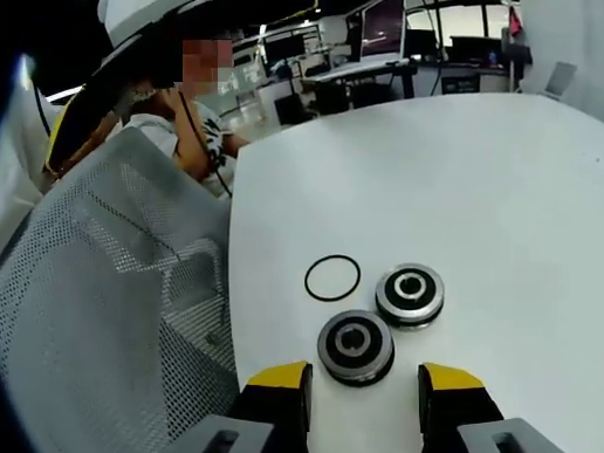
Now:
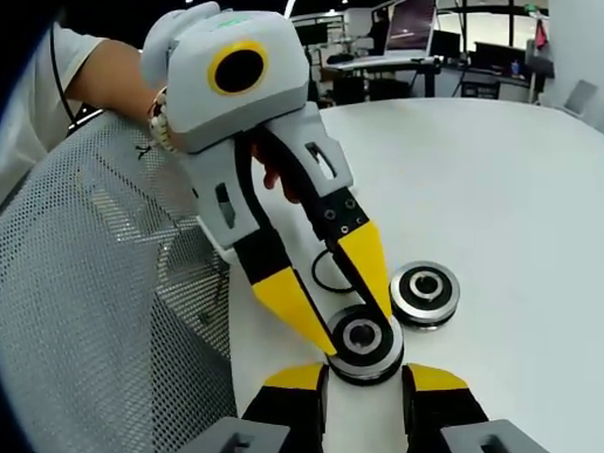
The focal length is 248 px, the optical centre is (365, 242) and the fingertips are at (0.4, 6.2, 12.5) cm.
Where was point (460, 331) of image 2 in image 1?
[449, 327]
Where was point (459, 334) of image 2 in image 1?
[448, 329]
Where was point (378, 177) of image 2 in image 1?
[361, 185]
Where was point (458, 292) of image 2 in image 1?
[442, 289]
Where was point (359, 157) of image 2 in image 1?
[344, 167]
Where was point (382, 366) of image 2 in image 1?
[374, 366]
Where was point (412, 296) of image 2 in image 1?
[398, 298]
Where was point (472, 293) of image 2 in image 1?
[457, 288]
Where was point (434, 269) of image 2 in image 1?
[417, 270]
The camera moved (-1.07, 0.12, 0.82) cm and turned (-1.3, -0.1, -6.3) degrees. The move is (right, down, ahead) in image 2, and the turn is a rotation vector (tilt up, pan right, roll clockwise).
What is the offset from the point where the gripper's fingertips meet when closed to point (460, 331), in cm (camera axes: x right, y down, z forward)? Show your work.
Match in image 1: (449, 327)
Lens distortion: too large to triangulate
Depth by eye ≈ 13.5 cm
Right of the camera ≈ 5.7 cm
Down from the camera ≈ 5.4 cm
Offset = (right, down, depth) − fingertips = (5.7, 5.4, 13.5) − (0.4, 6.2, 12.5) = (5.3, -0.8, 1.0) cm
Between the fingers? no
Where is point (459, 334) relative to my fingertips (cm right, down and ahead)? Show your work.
Match in image 1: (448, 329)
Lens distortion: too large to triangulate
Depth by eye ≈ 13.4 cm
Right of the camera ≈ 5.6 cm
Down from the camera ≈ 5.5 cm
Offset = (right, down, depth) − fingertips = (5.6, 5.5, 13.4) − (0.4, 6.2, 12.5) = (5.2, -0.7, 0.9) cm
Between the fingers? no
